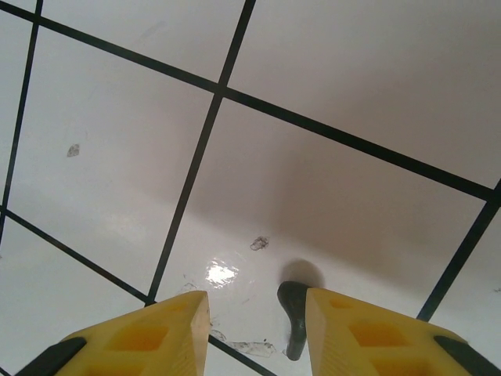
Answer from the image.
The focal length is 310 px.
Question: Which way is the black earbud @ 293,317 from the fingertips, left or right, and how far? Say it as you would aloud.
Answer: right fourteen millimetres

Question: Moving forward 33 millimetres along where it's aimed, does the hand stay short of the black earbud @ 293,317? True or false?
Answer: false

